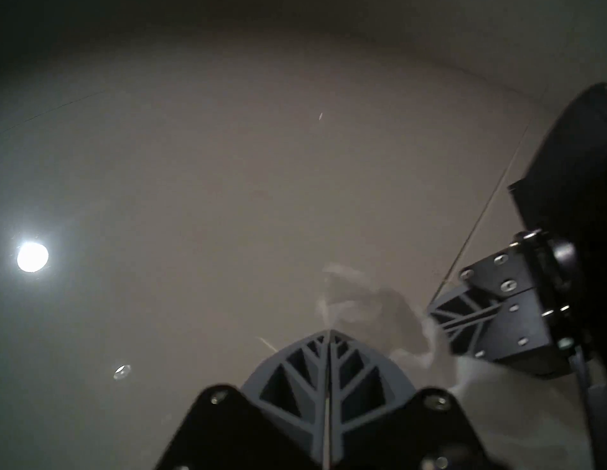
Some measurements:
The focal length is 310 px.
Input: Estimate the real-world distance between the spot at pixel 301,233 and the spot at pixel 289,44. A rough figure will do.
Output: ~73 cm
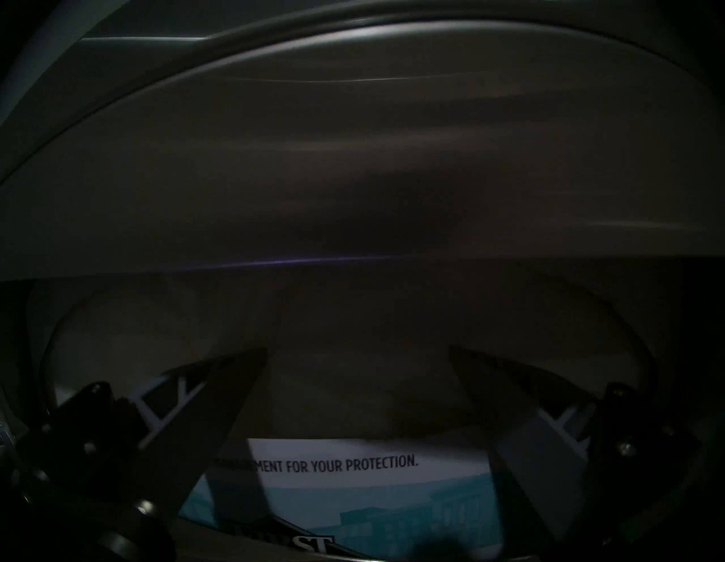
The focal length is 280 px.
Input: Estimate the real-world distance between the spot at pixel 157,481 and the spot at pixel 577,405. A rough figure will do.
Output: ~10 cm
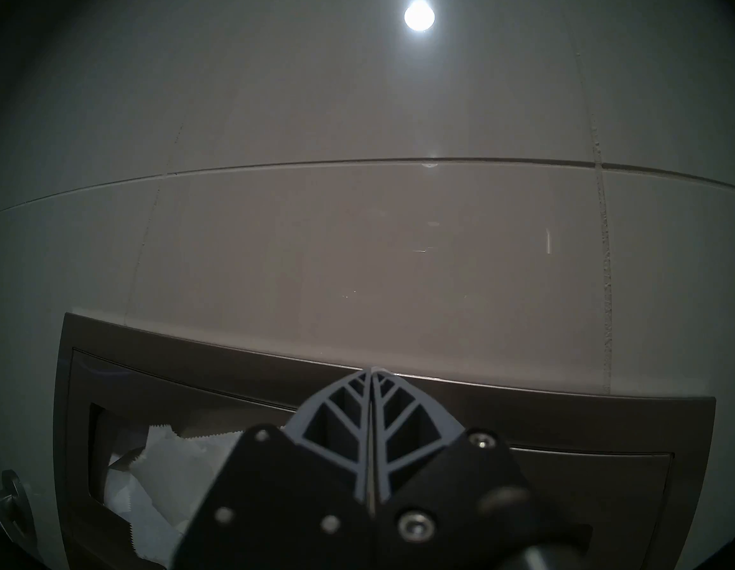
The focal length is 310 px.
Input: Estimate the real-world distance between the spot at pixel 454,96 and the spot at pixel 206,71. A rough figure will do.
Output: ~22 cm
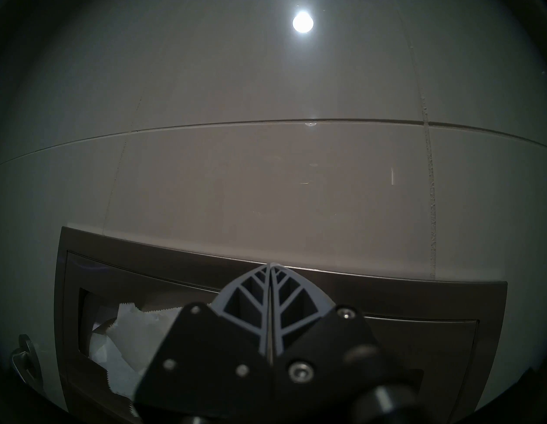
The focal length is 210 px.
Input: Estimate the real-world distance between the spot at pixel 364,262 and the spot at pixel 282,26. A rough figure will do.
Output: ~25 cm
